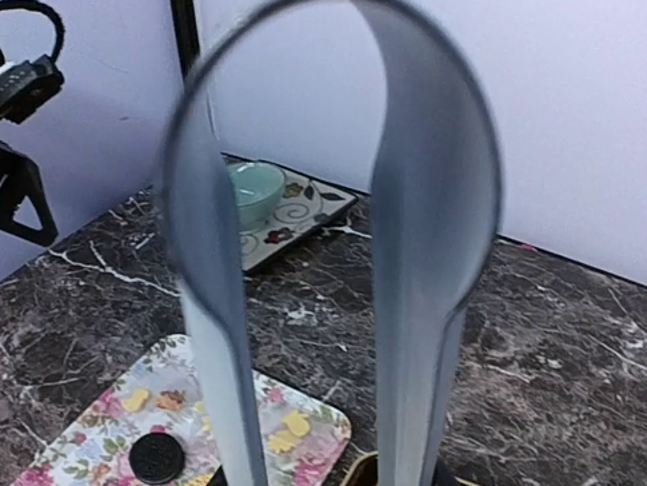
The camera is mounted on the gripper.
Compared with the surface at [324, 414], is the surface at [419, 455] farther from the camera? Nope
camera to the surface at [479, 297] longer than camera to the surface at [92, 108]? Nope
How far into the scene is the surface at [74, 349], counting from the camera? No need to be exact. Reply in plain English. Measured from the camera, the surface at [74, 349] is 44 cm away.
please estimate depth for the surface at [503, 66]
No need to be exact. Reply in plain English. From the viewpoint of this photo, the surface at [503, 66] is 48 cm away.
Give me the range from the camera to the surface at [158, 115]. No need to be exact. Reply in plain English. The range from the camera to the surface at [158, 115] is 76 cm.
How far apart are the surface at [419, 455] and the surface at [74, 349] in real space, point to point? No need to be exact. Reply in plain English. The real-world distance between the surface at [419, 455] and the surface at [74, 349] is approximately 48 cm.
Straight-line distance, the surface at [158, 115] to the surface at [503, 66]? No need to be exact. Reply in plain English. The surface at [158, 115] and the surface at [503, 66] are 58 cm apart.
